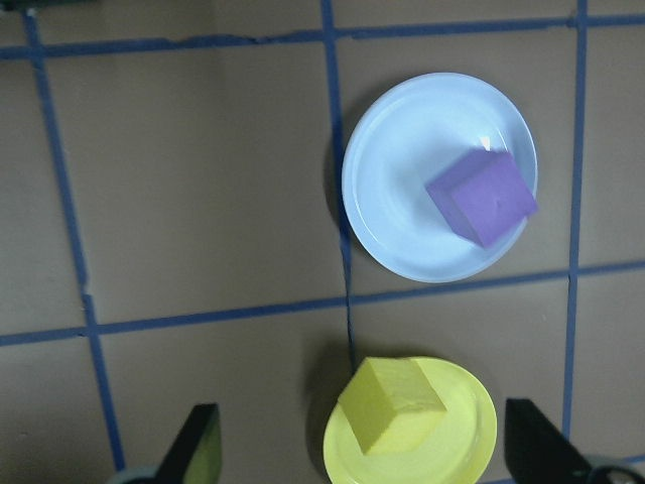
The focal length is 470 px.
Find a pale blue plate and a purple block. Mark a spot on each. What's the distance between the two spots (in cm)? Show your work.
Pale blue plate: pixel (388, 192), depth ~ 43.6 cm
Purple block: pixel (482, 198), depth ~ 39.4 cm
Offset in the image plane ~ 7.4 cm
Depth offset = 43.6 - 39.4 = 4.2 cm
Total distance = sqrt(offset in the image plane**2 + depth offset**2) = sqrt(7.4**2 + 4.2**2) = 8.5 cm
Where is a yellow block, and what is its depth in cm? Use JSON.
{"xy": [392, 404], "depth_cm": 40.0}
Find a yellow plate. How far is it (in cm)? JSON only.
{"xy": [466, 442], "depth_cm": 50.7}
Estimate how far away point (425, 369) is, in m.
0.472
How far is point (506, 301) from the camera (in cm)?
48.3
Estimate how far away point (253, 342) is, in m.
0.455
